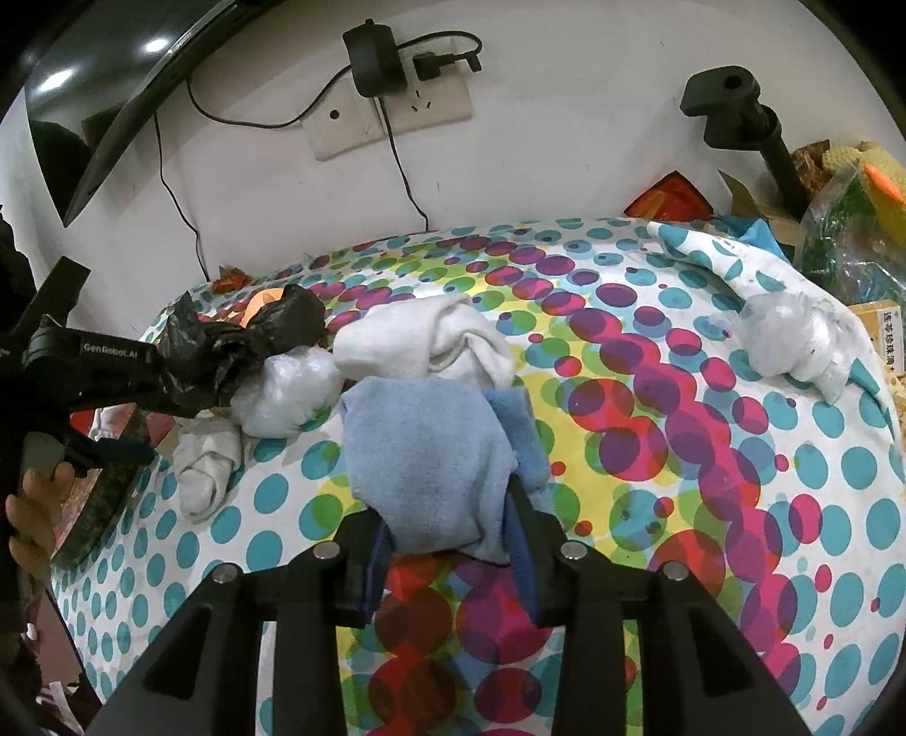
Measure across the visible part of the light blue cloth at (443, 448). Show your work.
Actual size ≈ 5.8 cm
Opposite edges: (432, 551), (451, 380)
Size in the image = sqrt((451 - 432)^2 + (551 - 380)^2) = 172 px
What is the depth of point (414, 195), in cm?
31.6
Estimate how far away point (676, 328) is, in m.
0.168
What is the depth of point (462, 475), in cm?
10.5
